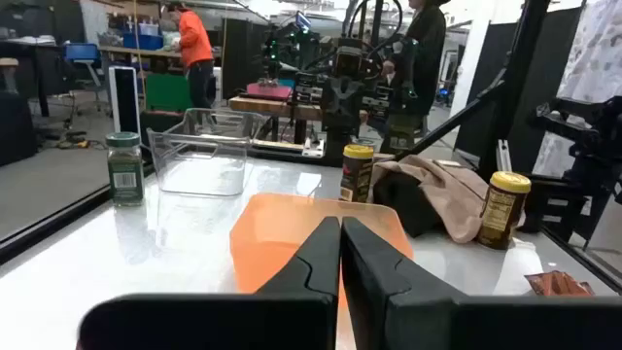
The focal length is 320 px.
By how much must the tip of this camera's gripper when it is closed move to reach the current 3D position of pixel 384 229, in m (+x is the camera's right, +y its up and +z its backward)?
(0.078, -0.045, -0.280)

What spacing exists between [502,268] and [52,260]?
1.813ft

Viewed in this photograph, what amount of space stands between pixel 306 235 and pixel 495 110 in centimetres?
54.3

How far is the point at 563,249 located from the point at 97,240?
671 millimetres

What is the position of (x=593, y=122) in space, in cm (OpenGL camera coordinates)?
(64.4, 12.9, -71.6)

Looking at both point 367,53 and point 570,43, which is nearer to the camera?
point 367,53

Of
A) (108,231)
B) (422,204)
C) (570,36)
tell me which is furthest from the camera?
(570,36)

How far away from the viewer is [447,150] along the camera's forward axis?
4400mm

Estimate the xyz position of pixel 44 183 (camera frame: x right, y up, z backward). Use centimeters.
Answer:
(-213.3, -4.2, -247.0)

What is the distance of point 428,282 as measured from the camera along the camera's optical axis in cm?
6.2

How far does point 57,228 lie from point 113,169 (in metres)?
0.102

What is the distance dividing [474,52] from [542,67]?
142.2 cm

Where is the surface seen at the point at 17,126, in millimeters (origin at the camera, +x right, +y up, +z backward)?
(-2668, 462, -2818)

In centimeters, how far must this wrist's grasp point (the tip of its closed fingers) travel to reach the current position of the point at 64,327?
30.2

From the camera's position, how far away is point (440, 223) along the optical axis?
511 millimetres

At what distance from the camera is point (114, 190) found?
466 mm

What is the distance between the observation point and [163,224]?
0.448 m

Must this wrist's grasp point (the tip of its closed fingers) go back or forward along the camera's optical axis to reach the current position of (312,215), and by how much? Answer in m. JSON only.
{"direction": "forward", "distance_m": 0.303}

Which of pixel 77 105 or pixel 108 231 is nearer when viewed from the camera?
pixel 108 231

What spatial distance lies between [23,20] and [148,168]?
437.0 centimetres

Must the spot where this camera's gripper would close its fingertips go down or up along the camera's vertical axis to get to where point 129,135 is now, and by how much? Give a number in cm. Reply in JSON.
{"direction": "up", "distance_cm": 8.2}

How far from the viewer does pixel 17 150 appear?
9.302ft

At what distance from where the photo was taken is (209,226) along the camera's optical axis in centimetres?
45.4

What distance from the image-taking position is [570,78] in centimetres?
251.0

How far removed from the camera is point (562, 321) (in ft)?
0.116

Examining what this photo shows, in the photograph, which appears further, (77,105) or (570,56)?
(77,105)

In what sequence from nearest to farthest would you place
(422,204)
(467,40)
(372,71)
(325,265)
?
(325,265), (422,204), (372,71), (467,40)
